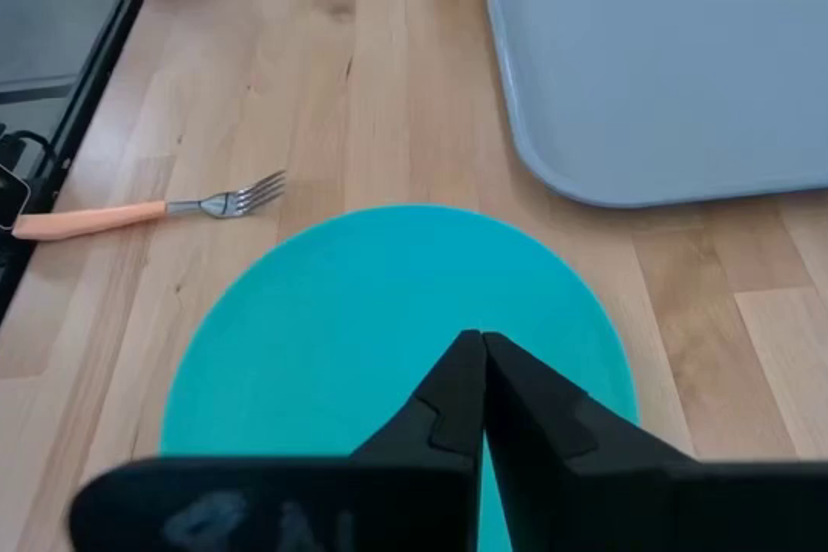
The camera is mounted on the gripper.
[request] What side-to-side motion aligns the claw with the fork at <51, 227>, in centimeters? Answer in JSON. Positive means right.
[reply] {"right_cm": -28.8}
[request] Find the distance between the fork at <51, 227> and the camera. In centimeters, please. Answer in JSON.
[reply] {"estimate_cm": 35.7}
